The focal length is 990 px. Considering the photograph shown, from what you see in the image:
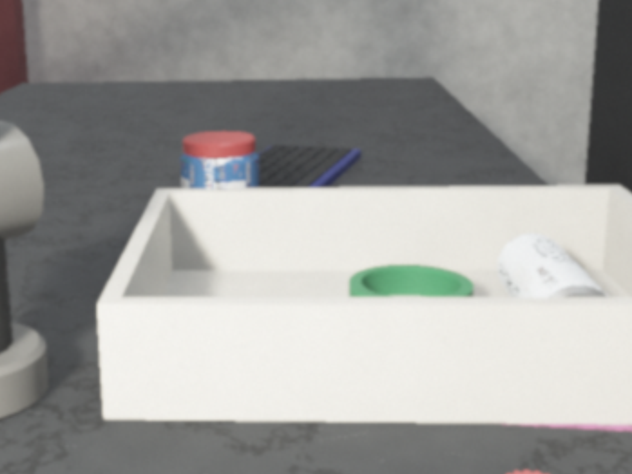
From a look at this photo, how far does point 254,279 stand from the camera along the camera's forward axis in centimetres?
85.5

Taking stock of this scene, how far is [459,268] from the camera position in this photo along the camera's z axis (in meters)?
0.887

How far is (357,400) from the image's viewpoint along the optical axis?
1.981 ft

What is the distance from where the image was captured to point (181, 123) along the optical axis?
1.664m

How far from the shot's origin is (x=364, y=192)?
864 millimetres

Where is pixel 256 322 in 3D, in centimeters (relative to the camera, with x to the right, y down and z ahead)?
(-3.6, 5.1, 58.8)

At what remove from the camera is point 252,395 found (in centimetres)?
60.1

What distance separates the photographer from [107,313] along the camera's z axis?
0.583 meters

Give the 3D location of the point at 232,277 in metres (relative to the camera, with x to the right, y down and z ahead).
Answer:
(-0.073, 0.036, 0.859)

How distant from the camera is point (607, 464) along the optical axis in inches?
22.36

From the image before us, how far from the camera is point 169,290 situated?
0.825m
